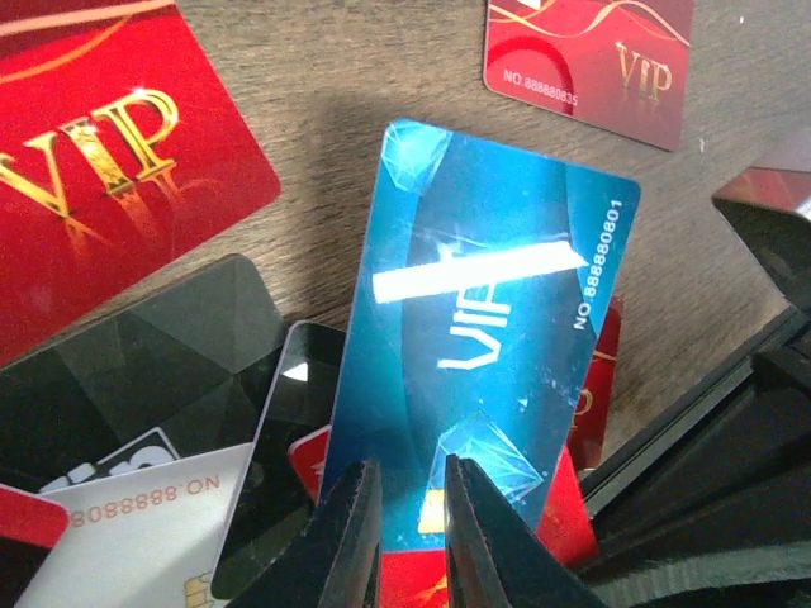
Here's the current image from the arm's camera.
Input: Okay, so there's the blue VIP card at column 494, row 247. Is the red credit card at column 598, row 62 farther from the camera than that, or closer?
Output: farther
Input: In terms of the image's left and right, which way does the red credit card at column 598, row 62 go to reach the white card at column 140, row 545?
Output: left
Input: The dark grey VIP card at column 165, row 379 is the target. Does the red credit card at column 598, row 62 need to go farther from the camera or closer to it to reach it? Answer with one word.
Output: closer
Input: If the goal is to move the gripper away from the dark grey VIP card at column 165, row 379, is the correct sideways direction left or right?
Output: right
